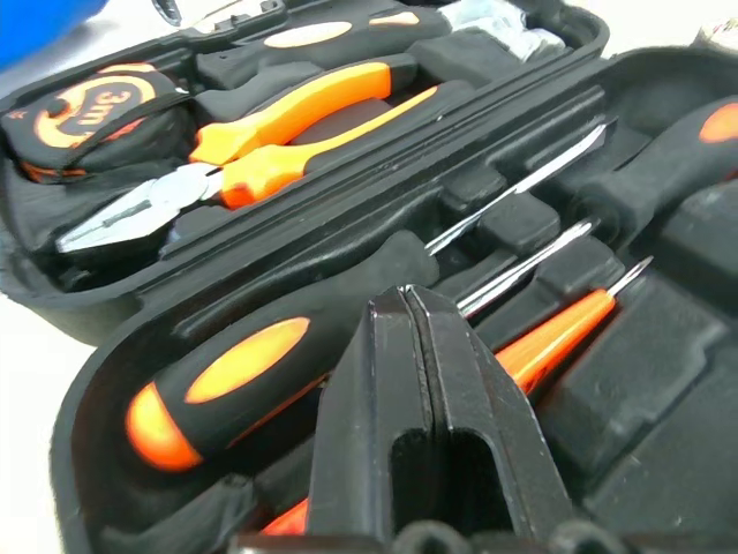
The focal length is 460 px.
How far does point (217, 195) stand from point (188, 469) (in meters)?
0.081

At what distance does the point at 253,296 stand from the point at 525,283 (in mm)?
73

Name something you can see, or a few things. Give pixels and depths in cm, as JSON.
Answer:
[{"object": "thin orange screwdriver", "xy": [554, 342], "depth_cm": 10.5}]

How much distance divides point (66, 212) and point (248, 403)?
95 mm

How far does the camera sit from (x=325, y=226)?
12.8 cm

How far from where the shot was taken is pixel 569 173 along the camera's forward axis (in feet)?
0.500

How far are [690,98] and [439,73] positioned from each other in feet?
0.317

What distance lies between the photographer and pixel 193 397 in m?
0.099

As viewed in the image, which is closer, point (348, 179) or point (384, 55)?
point (348, 179)

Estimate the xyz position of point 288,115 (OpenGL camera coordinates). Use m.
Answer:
(-0.030, 0.060, -0.169)

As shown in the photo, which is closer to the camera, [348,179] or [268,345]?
[268,345]

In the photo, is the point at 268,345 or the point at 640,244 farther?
the point at 640,244

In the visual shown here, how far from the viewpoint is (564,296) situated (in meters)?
0.114

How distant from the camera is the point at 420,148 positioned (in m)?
0.148

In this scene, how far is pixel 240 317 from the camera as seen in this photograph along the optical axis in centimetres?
12.2

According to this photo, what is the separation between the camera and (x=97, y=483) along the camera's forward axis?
9.2 cm

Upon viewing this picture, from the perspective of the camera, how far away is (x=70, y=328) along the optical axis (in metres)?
0.122

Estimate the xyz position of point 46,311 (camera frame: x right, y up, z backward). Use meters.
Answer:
(-0.083, -0.008, -0.117)
